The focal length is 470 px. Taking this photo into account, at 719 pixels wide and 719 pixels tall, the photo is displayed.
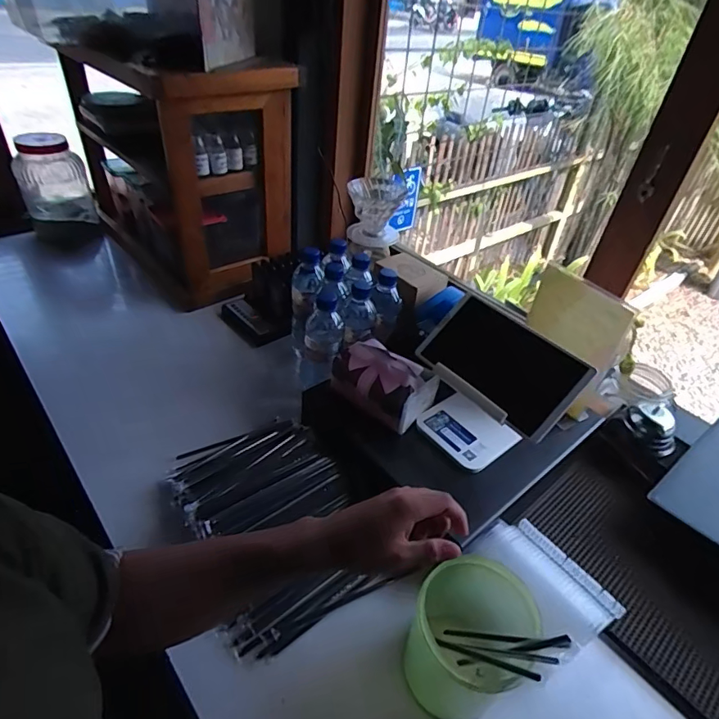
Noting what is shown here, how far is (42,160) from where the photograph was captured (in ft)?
3.406

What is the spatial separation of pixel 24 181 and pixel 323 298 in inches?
33.25

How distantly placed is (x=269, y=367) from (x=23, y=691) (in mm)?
697

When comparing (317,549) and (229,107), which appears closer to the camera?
(317,549)

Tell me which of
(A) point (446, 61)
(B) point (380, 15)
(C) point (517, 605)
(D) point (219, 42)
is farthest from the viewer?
(A) point (446, 61)

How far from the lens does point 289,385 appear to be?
0.893 meters

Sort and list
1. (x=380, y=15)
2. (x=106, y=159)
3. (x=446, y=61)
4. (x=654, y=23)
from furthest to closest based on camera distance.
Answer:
1. (x=446, y=61)
2. (x=654, y=23)
3. (x=106, y=159)
4. (x=380, y=15)

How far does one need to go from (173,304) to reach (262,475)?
573 millimetres

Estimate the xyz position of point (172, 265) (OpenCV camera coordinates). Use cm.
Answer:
(-40.5, -20.3, 101.7)

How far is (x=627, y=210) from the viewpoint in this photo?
0.715 metres

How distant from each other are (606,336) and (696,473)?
264mm

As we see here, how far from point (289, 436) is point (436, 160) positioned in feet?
6.184

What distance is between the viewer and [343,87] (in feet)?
3.156

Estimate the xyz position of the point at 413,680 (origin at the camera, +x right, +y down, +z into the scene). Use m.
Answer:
(0.061, 0.362, 0.530)

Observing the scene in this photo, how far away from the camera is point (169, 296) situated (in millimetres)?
1066

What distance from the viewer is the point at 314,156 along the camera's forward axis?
109.8cm

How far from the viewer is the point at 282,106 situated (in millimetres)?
890

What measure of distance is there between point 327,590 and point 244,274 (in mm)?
686

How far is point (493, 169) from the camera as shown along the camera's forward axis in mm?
2489

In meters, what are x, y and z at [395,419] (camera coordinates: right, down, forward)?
(0.052, 0.085, 0.668)

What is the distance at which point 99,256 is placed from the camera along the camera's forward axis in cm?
119.4

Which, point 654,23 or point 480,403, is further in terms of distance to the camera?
point 654,23

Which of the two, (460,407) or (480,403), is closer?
(480,403)
